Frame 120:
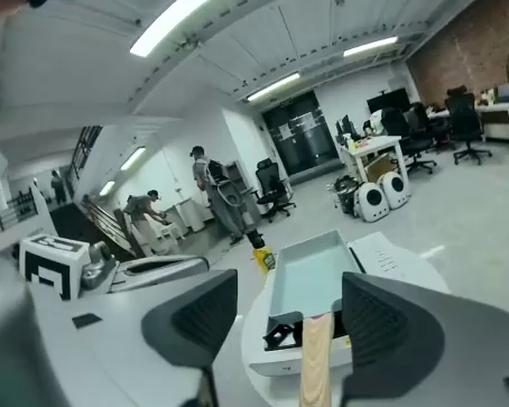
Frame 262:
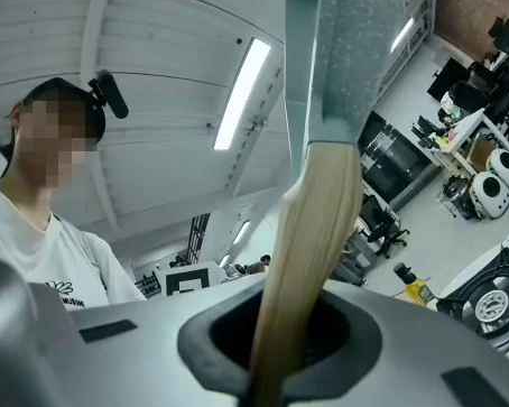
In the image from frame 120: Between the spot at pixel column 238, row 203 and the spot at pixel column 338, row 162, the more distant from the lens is the spot at pixel column 338, row 162.
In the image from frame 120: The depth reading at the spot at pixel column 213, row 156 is 3.4 m.
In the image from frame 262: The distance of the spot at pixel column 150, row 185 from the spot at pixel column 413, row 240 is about 3.8 m.
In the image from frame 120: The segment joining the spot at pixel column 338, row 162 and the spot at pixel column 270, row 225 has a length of 2.9 m.
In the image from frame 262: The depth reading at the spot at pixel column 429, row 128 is 1.3 m.
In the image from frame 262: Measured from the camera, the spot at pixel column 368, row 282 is 2.1 m away.
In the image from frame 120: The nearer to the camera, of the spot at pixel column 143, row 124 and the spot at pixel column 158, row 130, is the spot at pixel column 143, row 124.
